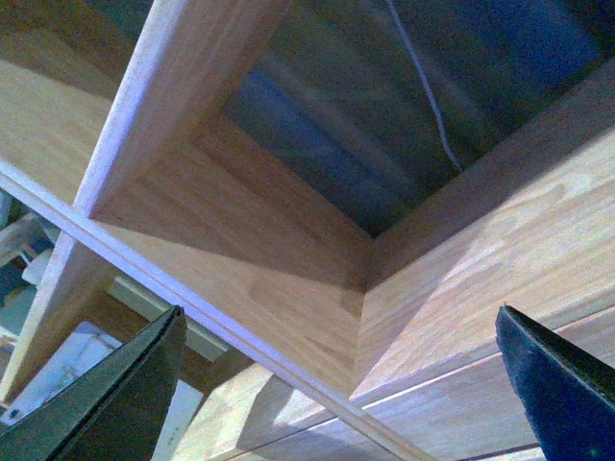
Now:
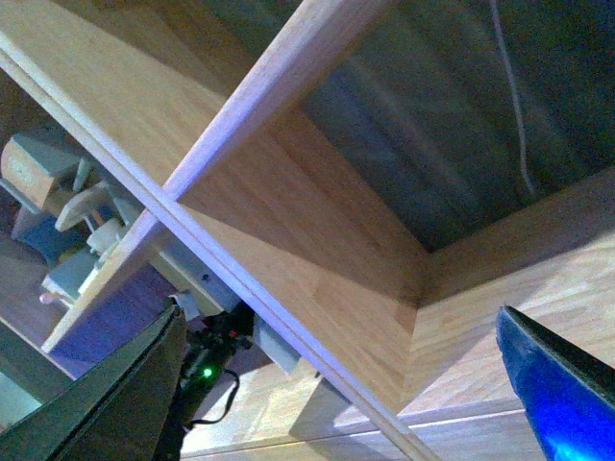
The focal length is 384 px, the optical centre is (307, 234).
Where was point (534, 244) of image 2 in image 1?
[460, 212]
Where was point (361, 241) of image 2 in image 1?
[299, 235]
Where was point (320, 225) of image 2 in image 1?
[252, 224]
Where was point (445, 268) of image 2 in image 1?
[387, 250]
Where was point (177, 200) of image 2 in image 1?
[89, 217]
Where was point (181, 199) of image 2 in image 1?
[93, 215]
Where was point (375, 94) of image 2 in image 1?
[299, 92]
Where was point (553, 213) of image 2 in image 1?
[474, 181]
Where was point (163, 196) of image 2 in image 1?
[75, 215]
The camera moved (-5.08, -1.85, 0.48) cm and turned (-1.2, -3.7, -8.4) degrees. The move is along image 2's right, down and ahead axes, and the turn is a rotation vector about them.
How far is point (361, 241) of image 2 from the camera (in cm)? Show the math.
Same point in image 1: (299, 235)
Lens distortion: small
Without the rotation = (299, 235) rotated by (1.2, 3.7, 8.4) degrees = (324, 228)
Disparity in x = 324 - 361 = -37 px
Pixels from centre = 324 - 307 = 17 px
Depth = (focal length * move right - pixels from centre * move ahead) / disparity = (384 * (-5.08) - 17 * 0.48) / (-37) = (-1950.72 - 8.16) / (-37) = -1958.88 / (-37) = 52.9 cm
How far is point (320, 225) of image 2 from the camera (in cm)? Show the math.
Same point in image 1: (252, 224)
Lens distortion: small
Without the rotation = (252, 224) rotated by (1.2, 3.7, 8.4) degrees = (280, 210)
Disparity in x = 280 - 320 = -40 px
Pixels from centre = 280 - 307 = -27 px
Depth = (focal length * move right - pixels from centre * move ahead) / disparity = (384 * (-5.08) - (-27) * 0.48) / (-40) = (-1950.72 - (-12.96)) / (-40) = -1937.76 / (-40) = 48.4 cm
